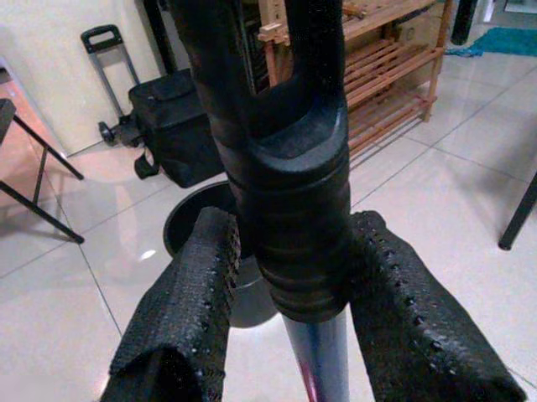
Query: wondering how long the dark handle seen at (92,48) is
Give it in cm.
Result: Maybe 14 cm.
